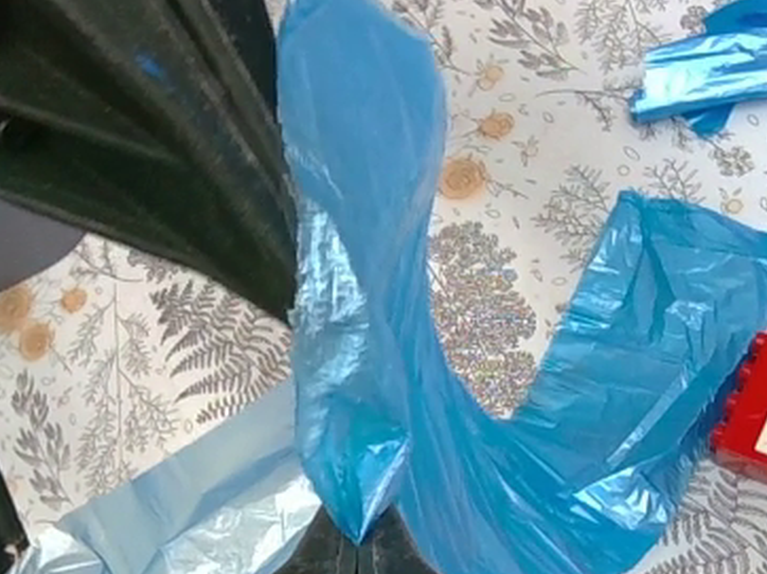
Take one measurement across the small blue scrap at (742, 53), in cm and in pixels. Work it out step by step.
Physical size ≈ 5.0 cm
Endpoints: (724, 8), (761, 98)
Size in the image = √((761 - 724)² + (98 - 8)²) = 97 px
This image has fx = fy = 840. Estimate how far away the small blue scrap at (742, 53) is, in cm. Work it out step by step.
Depth = focal length · physical size / size in the image = 840 · 5.0 / 97 = 43.3 cm
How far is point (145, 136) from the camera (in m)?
0.13
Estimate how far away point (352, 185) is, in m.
0.13
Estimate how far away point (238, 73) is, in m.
0.12
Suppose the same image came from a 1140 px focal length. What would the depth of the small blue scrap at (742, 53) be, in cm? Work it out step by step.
Depth = focal length · physical size / size in the image = 1140 · 5.0 / 97 = 58.8 cm
